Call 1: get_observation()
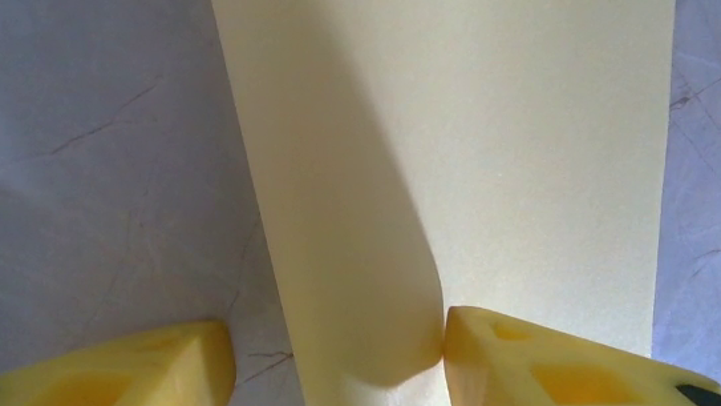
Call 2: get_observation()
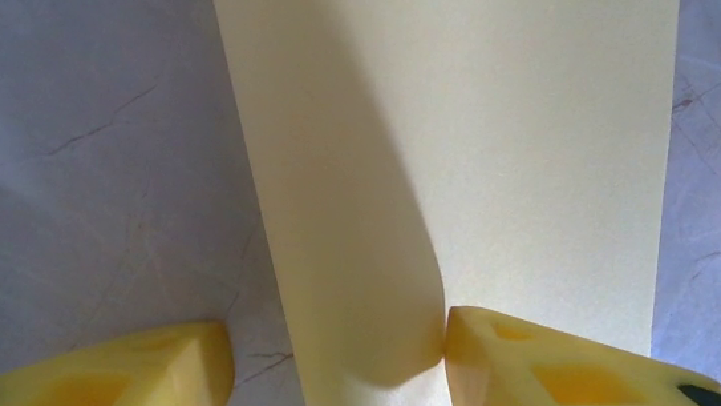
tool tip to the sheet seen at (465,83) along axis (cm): 1.5
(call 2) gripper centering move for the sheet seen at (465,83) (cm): 2.3 right, then 4.2 up
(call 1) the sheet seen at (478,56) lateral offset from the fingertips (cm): 2.5 right
